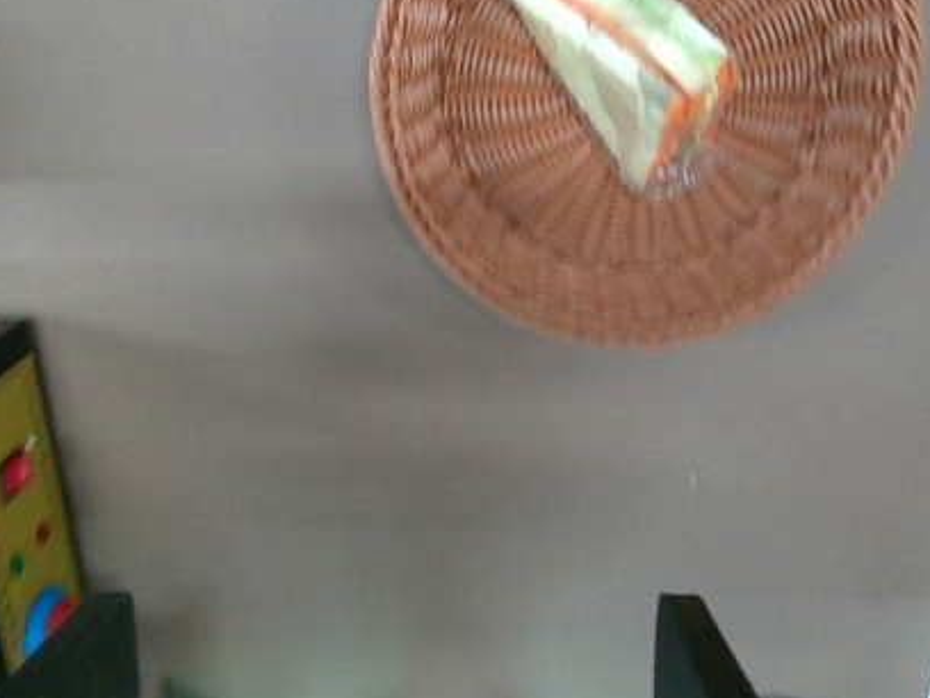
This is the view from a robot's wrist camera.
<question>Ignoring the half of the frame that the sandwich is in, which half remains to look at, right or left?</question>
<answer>left</answer>
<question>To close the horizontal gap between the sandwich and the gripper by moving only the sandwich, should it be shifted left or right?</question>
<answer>left</answer>
